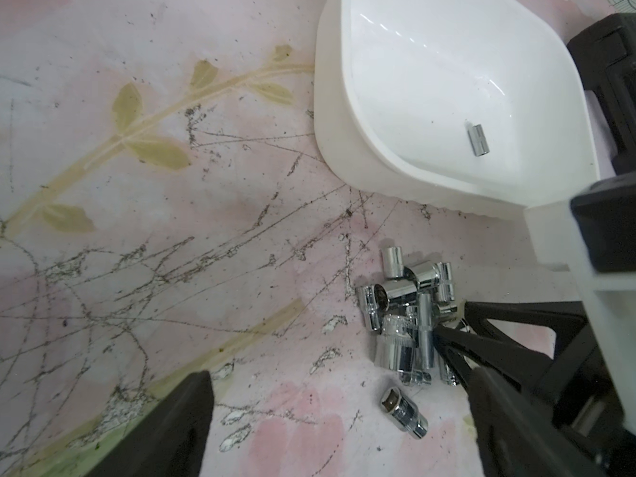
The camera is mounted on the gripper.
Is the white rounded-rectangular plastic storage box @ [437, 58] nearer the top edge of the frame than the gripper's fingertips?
Yes.
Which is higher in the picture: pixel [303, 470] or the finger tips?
The finger tips are higher in the picture.
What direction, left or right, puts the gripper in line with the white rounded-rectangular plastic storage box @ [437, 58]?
Easy: right.
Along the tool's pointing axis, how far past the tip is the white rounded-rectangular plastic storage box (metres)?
The white rounded-rectangular plastic storage box is 0.253 metres ahead.
